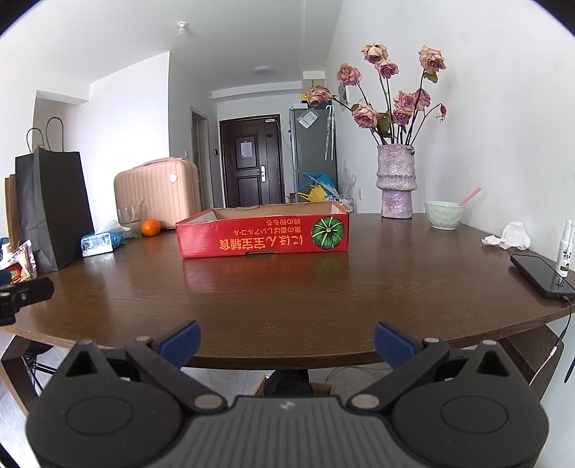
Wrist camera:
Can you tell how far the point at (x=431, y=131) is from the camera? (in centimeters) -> 83.8
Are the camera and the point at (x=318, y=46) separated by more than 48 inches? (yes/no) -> yes
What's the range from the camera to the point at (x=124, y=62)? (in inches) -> 86.1
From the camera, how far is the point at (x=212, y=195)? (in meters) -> 4.428
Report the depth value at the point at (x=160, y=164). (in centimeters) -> 78.3
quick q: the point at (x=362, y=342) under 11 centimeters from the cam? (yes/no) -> no
